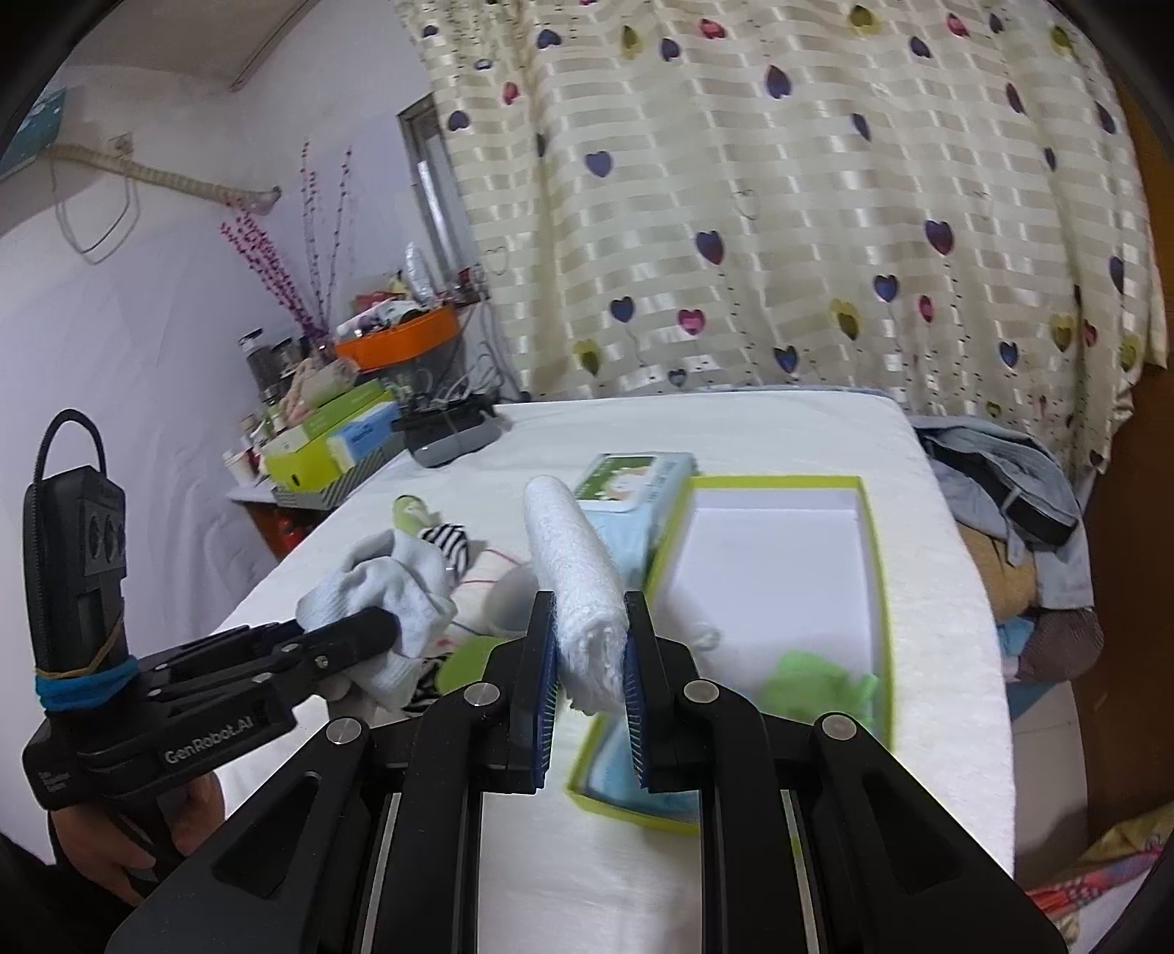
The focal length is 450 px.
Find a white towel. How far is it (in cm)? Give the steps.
Position in the image: (572, 564)
Opposite edges: (556, 600), (620, 584)
Size in pixels = sqrt((620 - 556)^2 + (600 - 584)^2) = 66 px
Real size: about 1.7 cm
Depth = focal length * real size / size in pixels = 450 * 1.7 / 66 = 11.6 cm
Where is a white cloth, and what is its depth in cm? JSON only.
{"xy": [572, 879], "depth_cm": 16.4}
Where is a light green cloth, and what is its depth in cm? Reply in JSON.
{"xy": [805, 687], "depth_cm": 21.3}
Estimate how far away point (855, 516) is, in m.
0.328
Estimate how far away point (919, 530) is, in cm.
29.3
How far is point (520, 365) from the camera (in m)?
0.800
